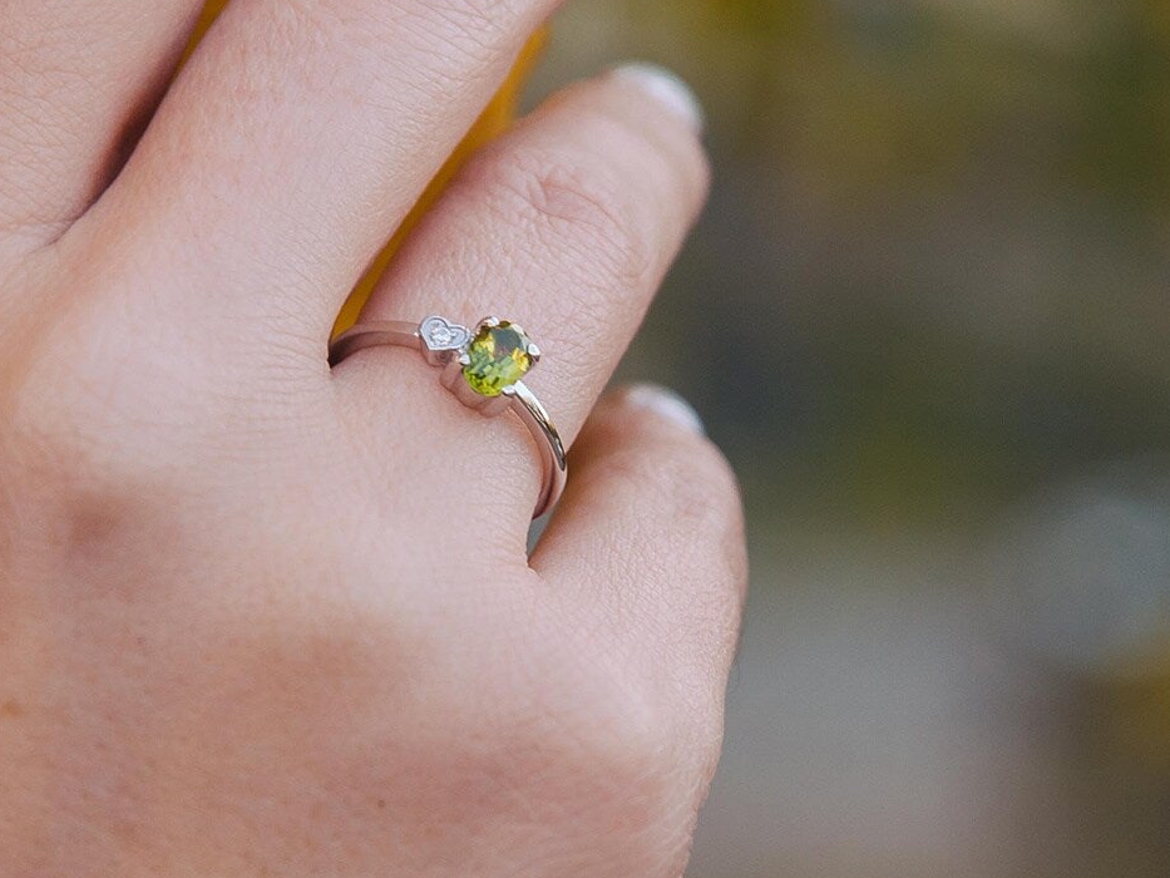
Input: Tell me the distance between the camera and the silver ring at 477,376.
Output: 24.5 centimetres
